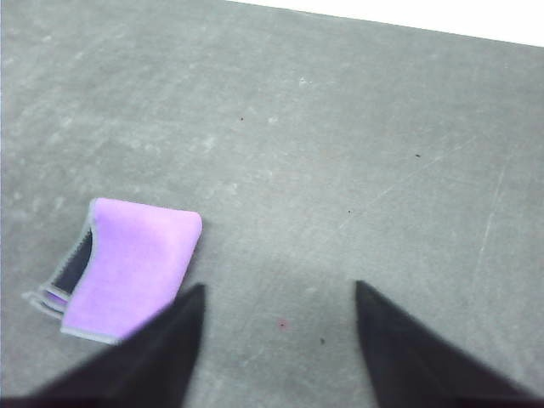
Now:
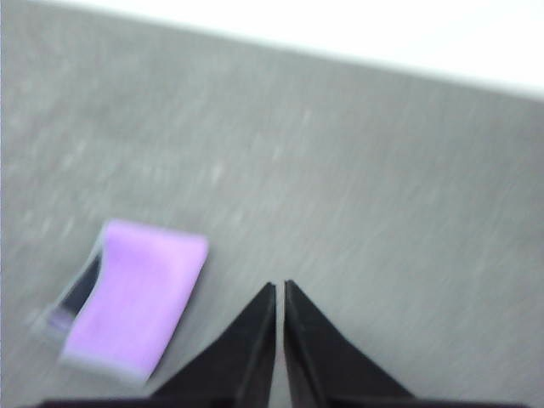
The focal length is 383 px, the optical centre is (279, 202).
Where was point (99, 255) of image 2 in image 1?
[90, 232]
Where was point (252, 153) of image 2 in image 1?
[245, 122]
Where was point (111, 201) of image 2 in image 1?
[101, 178]
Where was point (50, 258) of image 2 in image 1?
[41, 238]
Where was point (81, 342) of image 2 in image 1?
[76, 320]
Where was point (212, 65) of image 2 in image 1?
[201, 32]
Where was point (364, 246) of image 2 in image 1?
[364, 211]
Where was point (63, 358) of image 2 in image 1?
[59, 337]
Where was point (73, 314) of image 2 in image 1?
[68, 293]
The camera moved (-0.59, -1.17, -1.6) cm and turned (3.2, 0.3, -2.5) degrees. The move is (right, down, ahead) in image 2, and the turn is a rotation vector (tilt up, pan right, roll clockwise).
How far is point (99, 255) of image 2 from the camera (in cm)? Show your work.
Match in image 1: (90, 232)
Lens distortion: small
With the camera's turn undone = (90, 232) rotated by (-3.2, -0.3, 2.5) degrees = (85, 245)
Parallax in x = 85 - 99 = -14 px
Pixels from centre = 85 - 279 = -194 px
Depth = (focal length · move right - pixels from centre · move ahead) / parallax = (383 · (-0.59) - (-194) · (-1.6)) / (-14) = (-225.97 - 310.4) / (-14) = -536.37 / (-14) = 38.3 cm
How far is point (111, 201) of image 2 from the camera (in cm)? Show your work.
Match in image 1: (101, 178)
Lens distortion: small
With the camera's turn undone = (101, 178) rotated by (-3.2, -0.3, 2.5) degrees = (100, 192)
Parallax in x = 100 - 111 = -11 px
Pixels from centre = 100 - 279 = -179 px
Depth = (focal length · move right - pixels from centre · move ahead) / parallax = (383 · (-0.59) - (-179) · (-1.6)) / (-11) = (-225.97 - 286.4) / (-11) = -512.37 / (-11) = 46.6 cm
